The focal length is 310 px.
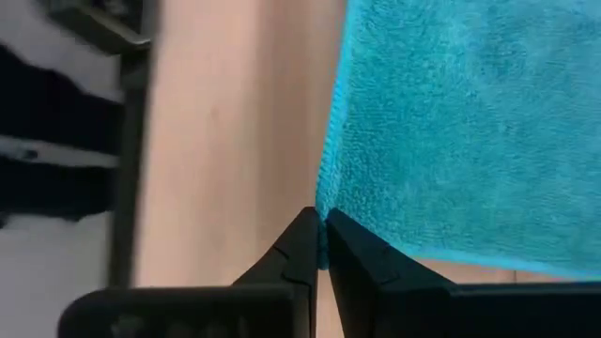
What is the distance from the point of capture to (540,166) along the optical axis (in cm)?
13.0

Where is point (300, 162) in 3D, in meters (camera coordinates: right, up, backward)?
(0.001, 0.003, -0.152)

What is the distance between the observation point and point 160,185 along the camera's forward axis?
0.167m

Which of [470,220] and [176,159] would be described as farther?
[176,159]

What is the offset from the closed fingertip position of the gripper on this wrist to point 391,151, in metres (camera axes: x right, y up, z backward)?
(0.030, 0.026, -0.028)

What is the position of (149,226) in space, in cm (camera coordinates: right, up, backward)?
(-8.1, -3.1, -16.5)

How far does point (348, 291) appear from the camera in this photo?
0.259 feet

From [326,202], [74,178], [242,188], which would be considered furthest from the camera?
[74,178]

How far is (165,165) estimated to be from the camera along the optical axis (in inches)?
6.63

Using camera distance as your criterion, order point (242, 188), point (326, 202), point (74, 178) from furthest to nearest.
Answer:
point (74, 178), point (242, 188), point (326, 202)

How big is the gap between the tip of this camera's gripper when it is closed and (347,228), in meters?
0.023

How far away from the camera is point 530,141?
0.132 metres

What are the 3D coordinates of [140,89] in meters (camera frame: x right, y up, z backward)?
(-0.094, 0.047, -0.179)

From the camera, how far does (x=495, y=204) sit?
0.130 metres

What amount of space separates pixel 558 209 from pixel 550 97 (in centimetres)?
4.9

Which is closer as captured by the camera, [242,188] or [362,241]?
[362,241]

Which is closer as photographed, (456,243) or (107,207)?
(456,243)

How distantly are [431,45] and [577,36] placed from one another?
0.201ft

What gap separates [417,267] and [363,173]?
73mm

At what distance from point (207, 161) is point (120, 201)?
0.185 feet

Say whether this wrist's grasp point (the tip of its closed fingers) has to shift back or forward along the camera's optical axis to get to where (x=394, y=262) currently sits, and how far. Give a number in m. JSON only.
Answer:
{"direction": "back", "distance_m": 0.042}

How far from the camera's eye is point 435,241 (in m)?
0.130

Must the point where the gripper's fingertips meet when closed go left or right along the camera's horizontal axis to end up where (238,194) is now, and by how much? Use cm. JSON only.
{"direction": "left", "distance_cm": 4.2}

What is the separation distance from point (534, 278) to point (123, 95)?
227 millimetres

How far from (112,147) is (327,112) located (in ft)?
0.414

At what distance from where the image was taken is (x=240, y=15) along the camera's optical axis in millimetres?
173

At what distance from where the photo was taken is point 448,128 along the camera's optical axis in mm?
137
